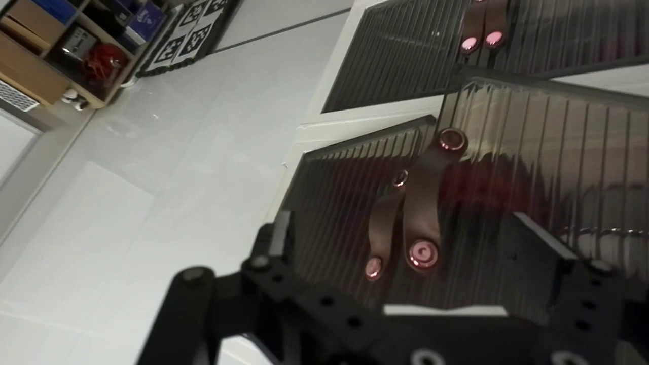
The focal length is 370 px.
I'd like to know the distance between the surface at [517, 68] and the surface at [619, 294]. (in centimetres) A rough figure will do.
That's roughly 28 centimetres.
between the surface at [493, 95] and the surface at [311, 287] which is further from camera
The surface at [493, 95].
As seen in the photo, which lies farther from the camera: the surface at [497, 127] or the surface at [368, 145]?
Probably the surface at [368, 145].
